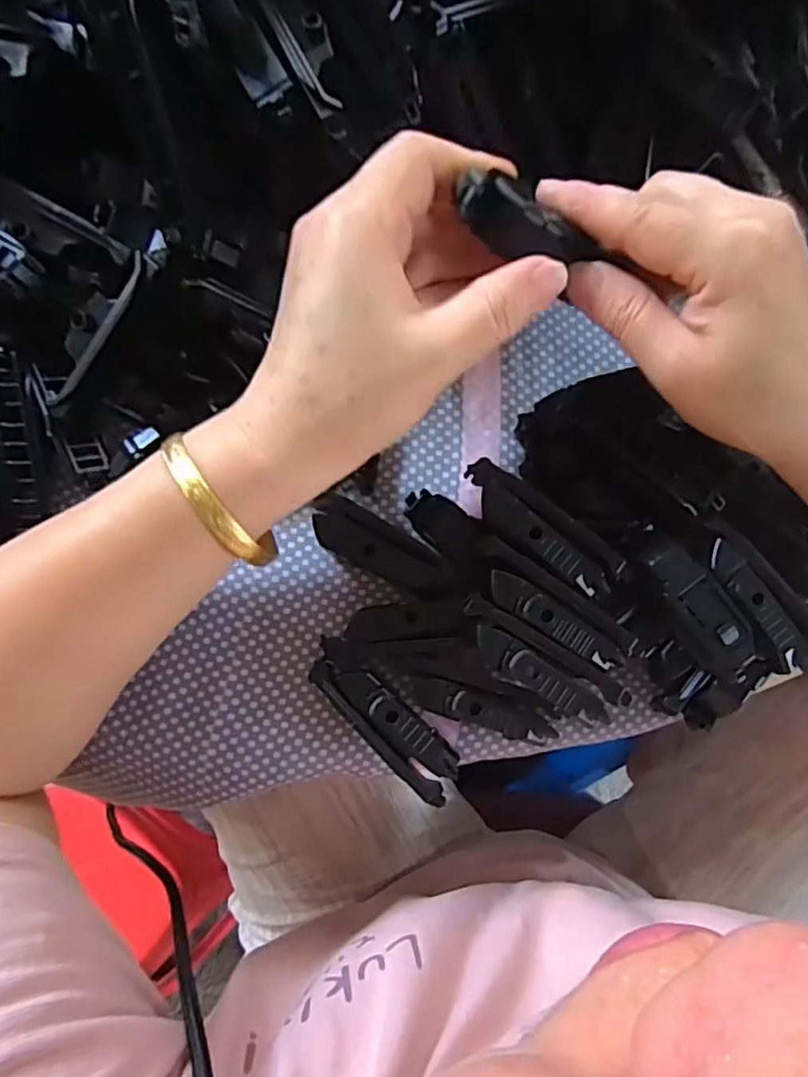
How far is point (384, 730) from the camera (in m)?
0.263
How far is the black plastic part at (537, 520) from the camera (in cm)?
25.9
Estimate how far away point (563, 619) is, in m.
0.254
